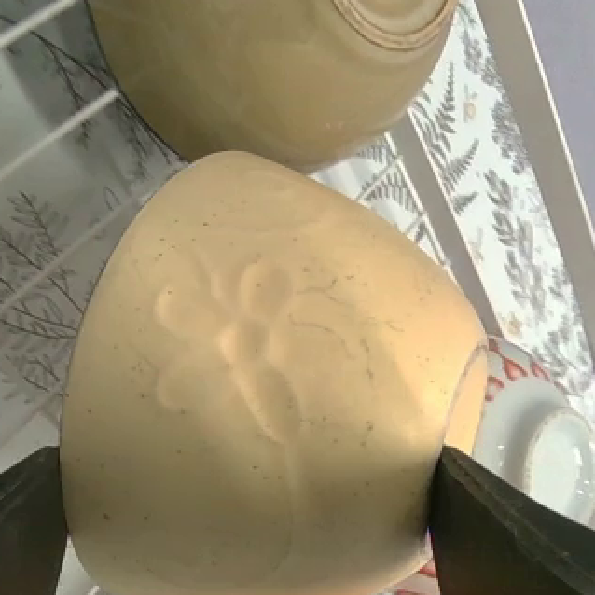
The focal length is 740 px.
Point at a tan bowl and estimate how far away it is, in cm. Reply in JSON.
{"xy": [278, 360], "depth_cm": 13.2}
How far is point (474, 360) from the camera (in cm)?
14.9
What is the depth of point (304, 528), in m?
0.13
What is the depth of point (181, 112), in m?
0.19
